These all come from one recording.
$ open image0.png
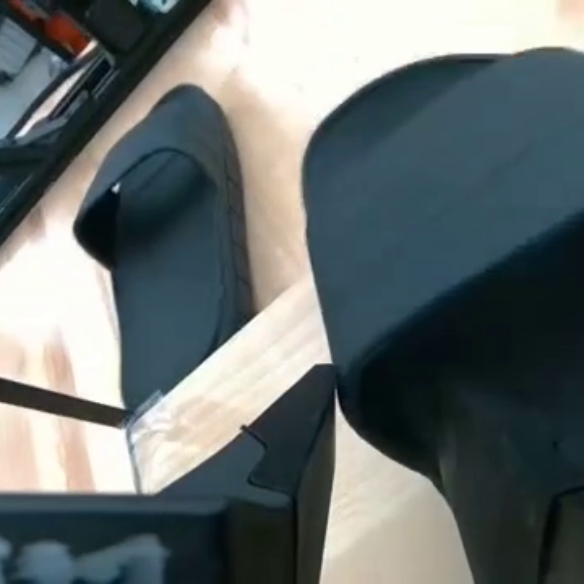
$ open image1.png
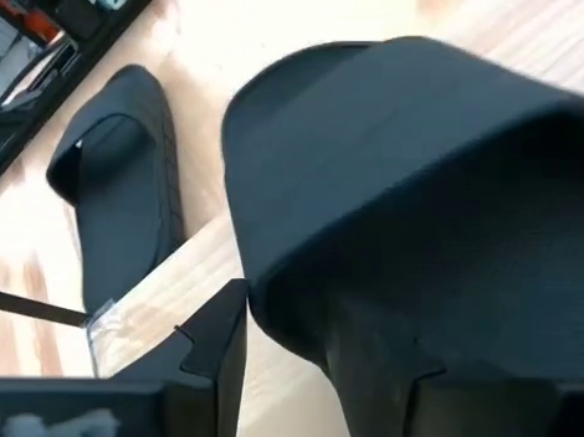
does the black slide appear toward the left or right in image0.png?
left
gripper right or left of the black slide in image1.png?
right
